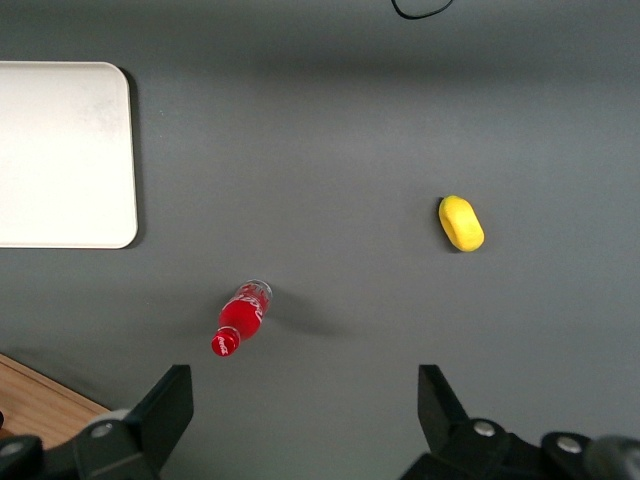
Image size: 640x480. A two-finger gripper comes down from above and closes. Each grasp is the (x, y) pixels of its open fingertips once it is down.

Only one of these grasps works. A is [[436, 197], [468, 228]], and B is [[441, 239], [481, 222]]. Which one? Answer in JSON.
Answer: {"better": "B", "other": "finger_hits_object"}

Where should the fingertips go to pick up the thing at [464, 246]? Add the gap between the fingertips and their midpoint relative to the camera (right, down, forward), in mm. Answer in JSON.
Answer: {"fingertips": [[437, 234], [478, 212]], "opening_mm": 68, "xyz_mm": [196, -25, 567]}

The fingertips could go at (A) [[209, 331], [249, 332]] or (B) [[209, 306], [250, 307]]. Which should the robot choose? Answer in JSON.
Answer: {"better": "A", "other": "misses"}

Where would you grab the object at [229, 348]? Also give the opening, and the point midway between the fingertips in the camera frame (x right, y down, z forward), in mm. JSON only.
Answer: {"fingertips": [[211, 324], [248, 346]], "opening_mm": 50, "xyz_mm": [-110, 110, 447]}

